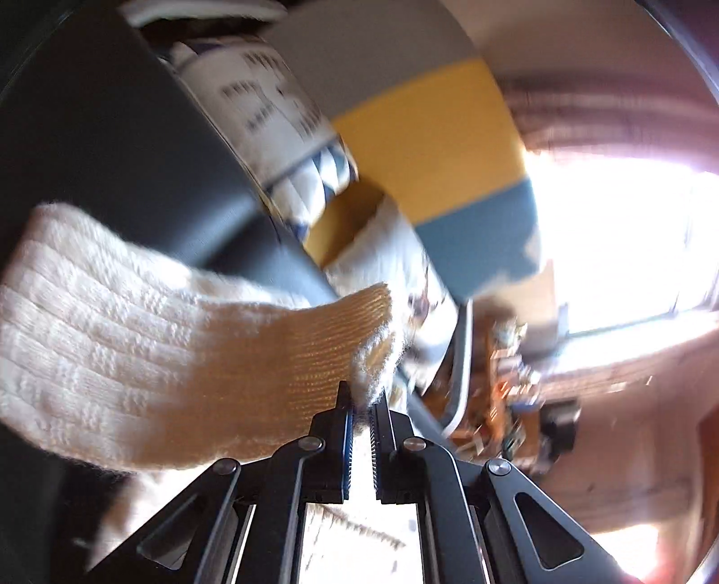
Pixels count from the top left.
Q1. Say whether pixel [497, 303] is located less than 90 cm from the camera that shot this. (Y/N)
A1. N

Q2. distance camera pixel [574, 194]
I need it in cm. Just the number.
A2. 85.0

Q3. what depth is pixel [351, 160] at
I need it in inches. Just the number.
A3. 24.0

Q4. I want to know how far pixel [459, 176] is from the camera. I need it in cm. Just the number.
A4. 67.9

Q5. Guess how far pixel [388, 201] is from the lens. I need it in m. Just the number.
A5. 0.732

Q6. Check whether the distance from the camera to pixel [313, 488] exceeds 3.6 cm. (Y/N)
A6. Y

